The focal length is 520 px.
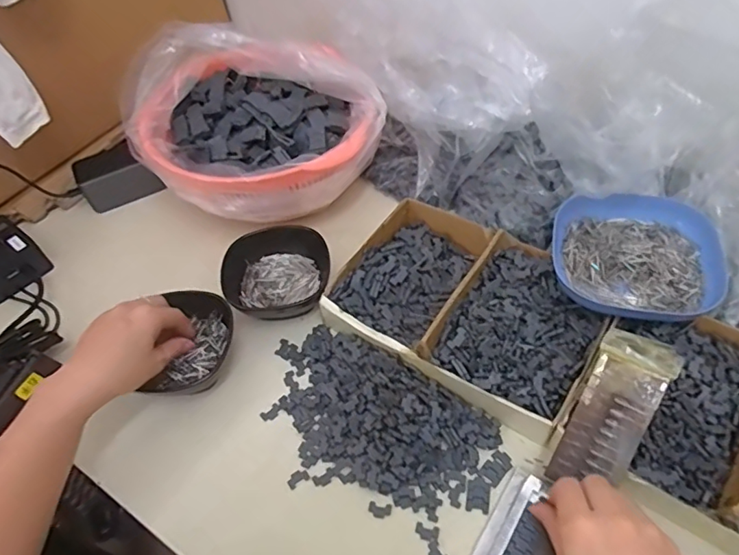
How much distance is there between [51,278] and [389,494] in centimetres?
46.2

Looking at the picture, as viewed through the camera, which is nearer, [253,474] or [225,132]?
[253,474]

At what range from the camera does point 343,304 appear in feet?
1.641

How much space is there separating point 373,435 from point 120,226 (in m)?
0.428

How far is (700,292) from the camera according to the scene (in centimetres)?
44.7

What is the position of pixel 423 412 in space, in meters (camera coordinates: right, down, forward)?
(0.046, 0.116, 0.442)

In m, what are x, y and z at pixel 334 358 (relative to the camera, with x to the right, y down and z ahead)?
(-0.032, 0.076, 0.485)

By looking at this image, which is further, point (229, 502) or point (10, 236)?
point (10, 236)

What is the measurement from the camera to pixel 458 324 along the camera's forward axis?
1.509ft

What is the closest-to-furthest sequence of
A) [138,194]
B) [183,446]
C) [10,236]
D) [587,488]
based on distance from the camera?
[587,488] → [183,446] → [10,236] → [138,194]

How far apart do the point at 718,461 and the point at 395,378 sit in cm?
25.3

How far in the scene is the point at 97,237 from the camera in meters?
0.645

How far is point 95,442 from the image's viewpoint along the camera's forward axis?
1.515 feet

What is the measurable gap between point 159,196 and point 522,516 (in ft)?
1.825

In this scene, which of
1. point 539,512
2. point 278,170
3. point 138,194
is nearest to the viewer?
point 539,512

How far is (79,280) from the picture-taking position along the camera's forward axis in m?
0.617

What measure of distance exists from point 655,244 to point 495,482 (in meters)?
0.263

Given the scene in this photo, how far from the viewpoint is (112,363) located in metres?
0.403

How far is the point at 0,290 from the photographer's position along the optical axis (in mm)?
568

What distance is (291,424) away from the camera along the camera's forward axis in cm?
46.2

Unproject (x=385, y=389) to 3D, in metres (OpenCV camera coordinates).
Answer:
(0.014, 0.098, 0.455)

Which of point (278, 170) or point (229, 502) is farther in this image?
point (278, 170)

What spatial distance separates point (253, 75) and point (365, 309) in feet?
1.107
